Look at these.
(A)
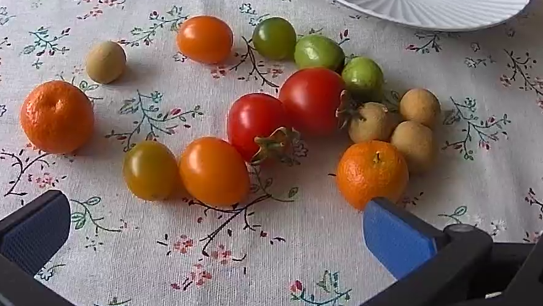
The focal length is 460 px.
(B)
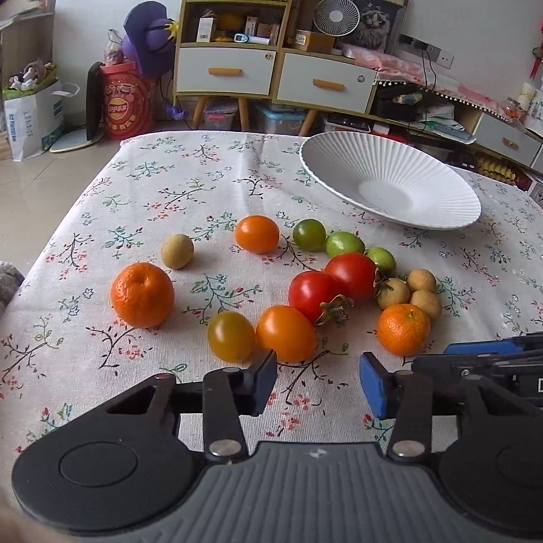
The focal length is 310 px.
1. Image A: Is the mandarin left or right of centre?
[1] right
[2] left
1
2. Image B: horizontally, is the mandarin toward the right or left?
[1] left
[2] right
1
